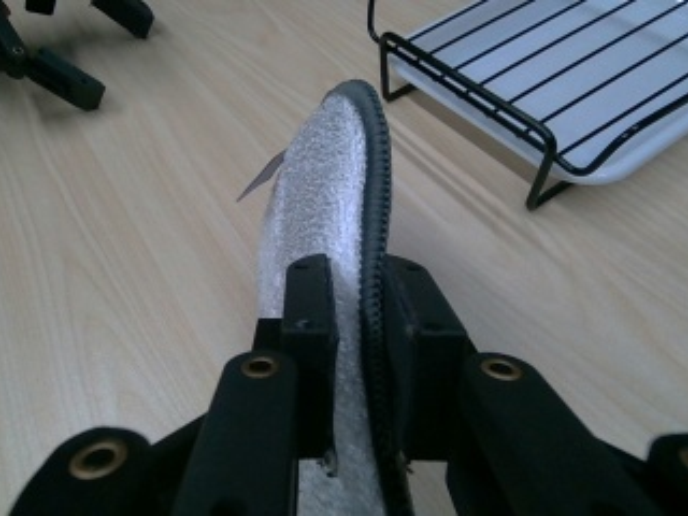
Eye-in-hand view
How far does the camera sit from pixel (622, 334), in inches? About 7.4 inches
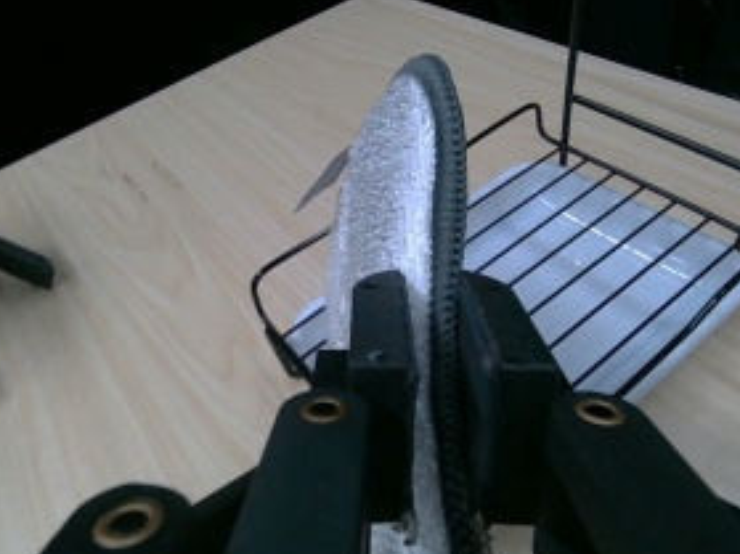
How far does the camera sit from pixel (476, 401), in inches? About 3.2 inches
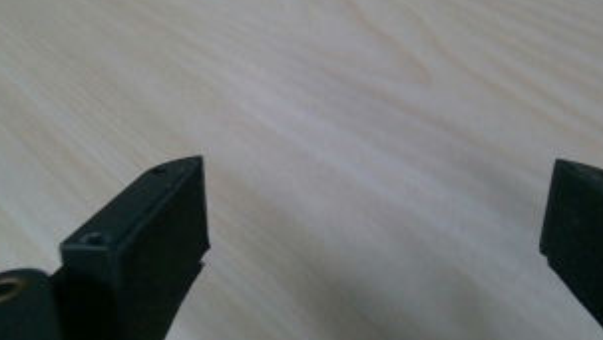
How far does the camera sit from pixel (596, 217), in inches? About 3.0 inches
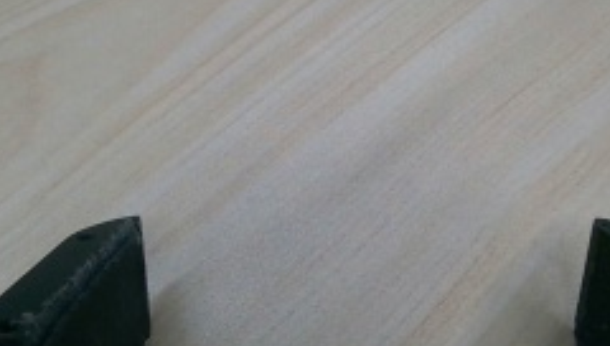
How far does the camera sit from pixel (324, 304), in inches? About 4.3 inches
